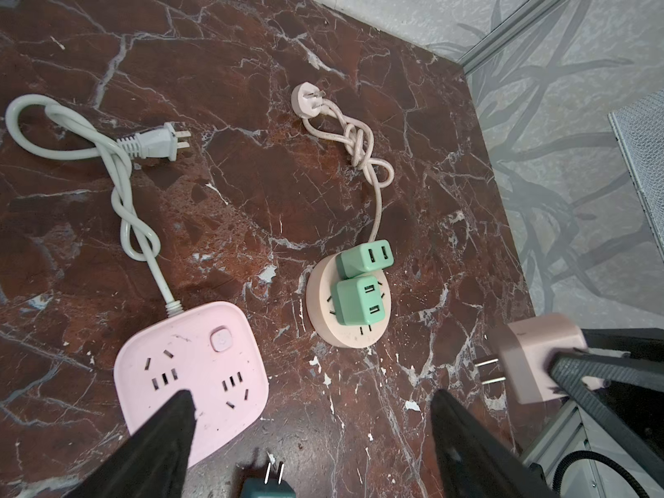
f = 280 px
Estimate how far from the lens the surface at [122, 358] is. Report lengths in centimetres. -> about 18.3 cm
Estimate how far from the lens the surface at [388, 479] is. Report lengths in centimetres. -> about 31.8 cm
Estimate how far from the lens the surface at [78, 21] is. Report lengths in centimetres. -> about 23.4 cm
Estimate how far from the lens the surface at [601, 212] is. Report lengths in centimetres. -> about 55.5 cm
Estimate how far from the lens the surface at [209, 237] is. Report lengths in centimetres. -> about 26.1 cm
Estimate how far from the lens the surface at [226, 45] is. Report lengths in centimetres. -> about 31.6 cm
